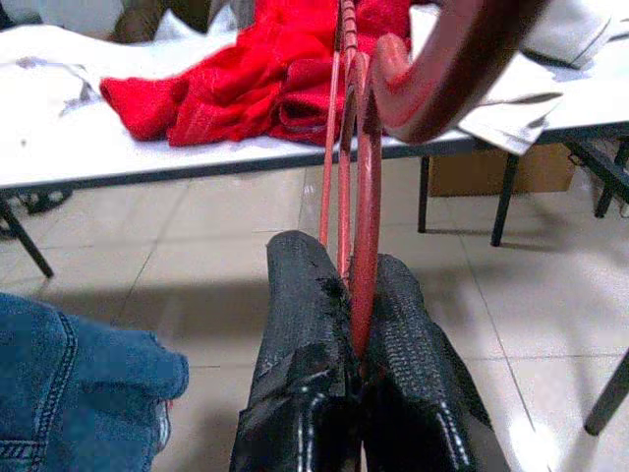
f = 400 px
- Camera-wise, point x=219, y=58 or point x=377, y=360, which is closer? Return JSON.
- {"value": "point x=377, y=360"}
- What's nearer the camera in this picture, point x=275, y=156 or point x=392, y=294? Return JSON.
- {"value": "point x=392, y=294"}
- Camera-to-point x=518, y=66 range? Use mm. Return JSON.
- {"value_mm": 406}
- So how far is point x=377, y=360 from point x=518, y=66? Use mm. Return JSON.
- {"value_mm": 443}
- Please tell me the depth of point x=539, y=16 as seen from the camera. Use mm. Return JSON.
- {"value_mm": 46}
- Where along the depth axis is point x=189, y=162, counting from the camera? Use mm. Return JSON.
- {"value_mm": 408}
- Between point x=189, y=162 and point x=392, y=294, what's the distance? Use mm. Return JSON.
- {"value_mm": 375}
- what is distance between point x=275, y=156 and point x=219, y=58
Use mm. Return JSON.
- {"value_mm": 142}
